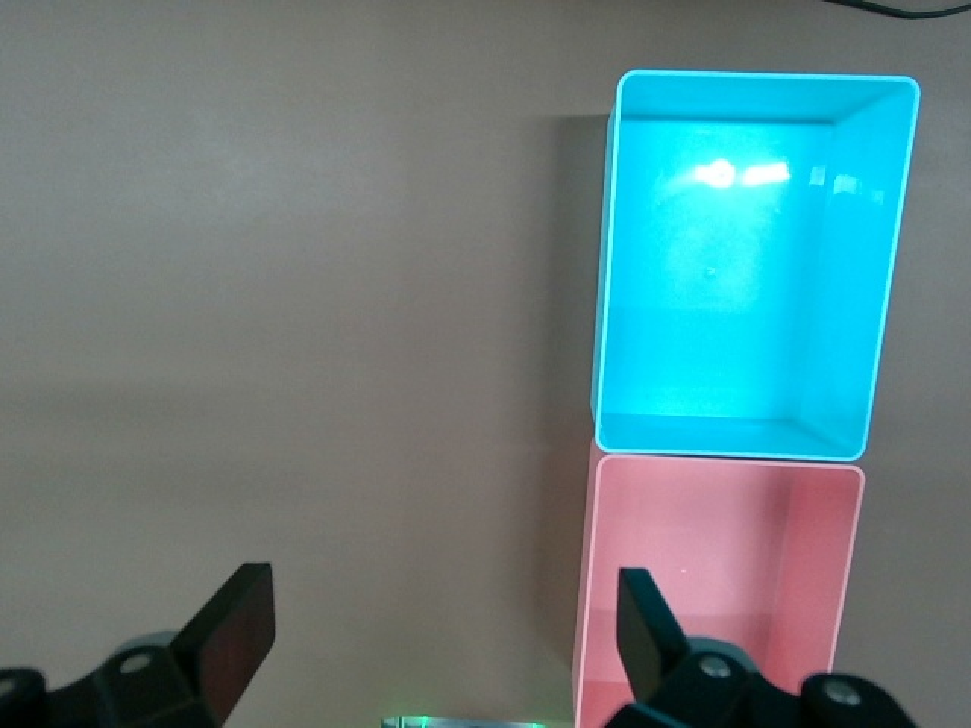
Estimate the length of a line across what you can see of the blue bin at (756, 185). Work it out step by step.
Physical span ≈ 32.3 cm
Edges: (742, 455), (766, 74)
Span in pixels = √((766 − 742)² + (455 − 74)²) = 382 px
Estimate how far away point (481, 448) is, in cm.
63.0
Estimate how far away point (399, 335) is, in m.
0.61
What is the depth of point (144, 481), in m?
0.65
